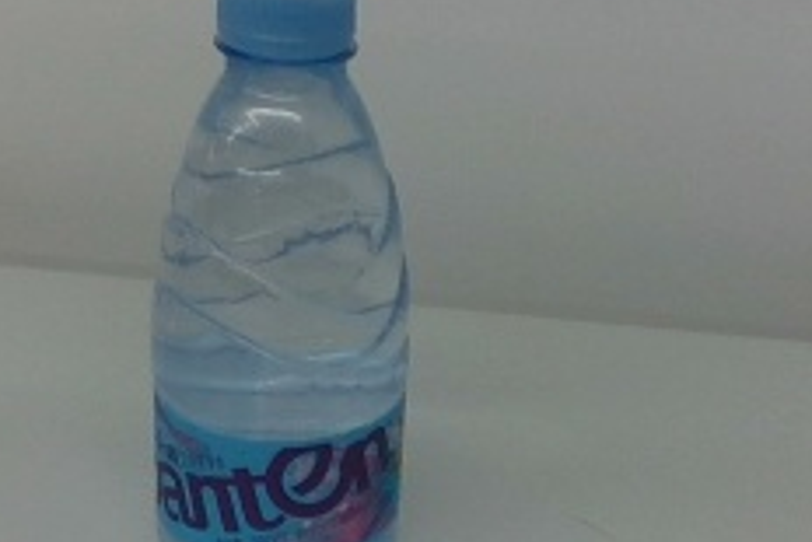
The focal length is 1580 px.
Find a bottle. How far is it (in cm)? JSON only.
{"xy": [278, 302], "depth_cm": 35.8}
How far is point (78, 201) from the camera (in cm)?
63.2
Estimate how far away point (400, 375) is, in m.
0.395
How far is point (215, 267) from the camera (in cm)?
35.7
